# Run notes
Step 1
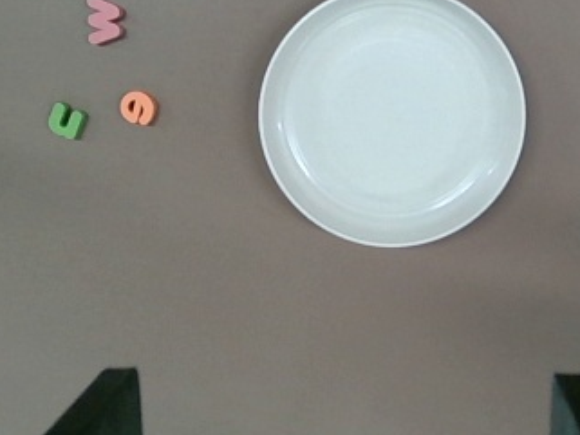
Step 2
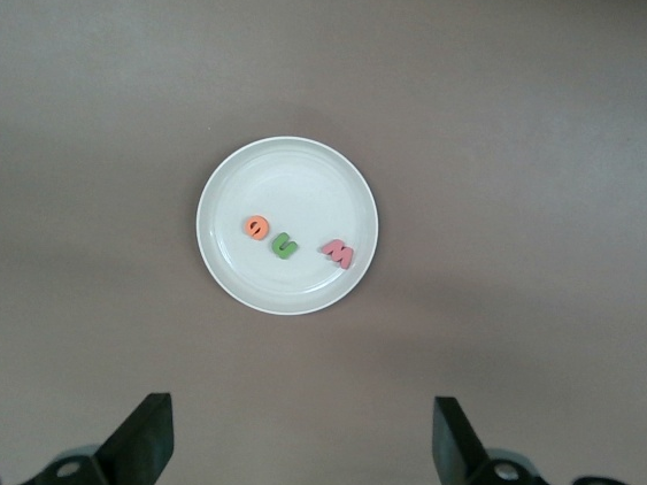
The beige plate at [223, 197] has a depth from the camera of 19.5 inches.
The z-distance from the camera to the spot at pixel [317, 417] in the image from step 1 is 24.4 inches.
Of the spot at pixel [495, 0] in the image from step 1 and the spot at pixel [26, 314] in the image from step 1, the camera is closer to the spot at pixel [495, 0] in the image from step 1.
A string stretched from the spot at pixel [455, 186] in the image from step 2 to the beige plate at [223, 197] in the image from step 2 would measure 10.4 inches.
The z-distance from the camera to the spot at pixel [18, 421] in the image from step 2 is 21.9 inches.
